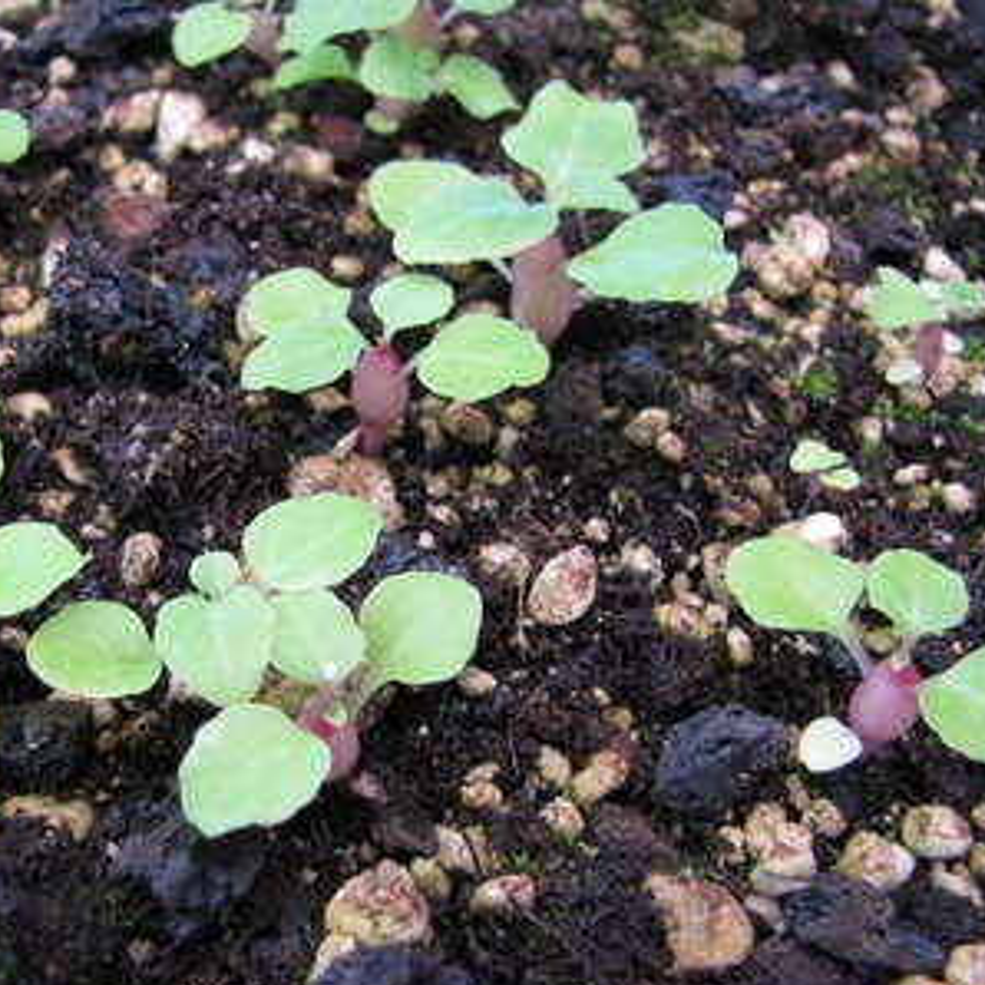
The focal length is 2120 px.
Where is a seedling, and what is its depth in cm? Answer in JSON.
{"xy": [533, 226], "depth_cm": 15.7}
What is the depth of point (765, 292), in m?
0.178
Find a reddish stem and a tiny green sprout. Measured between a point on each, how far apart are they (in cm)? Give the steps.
Reddish stem: at (378, 398), depth ~ 15.9 cm
Tiny green sprout: at (302, 652), depth ~ 14.0 cm
Difference across the image ~ 2.0 cm
Depth difference = 15.9 - 14.0 = 1.9 cm
Distance = sqrt(difference across the image**2 + depth difference**2) = sqrt(2.0**2 + 1.9**2) = 2.8 cm
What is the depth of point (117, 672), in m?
0.142
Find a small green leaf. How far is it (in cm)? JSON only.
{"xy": [659, 259], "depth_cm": 15.9}
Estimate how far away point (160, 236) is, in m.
0.176
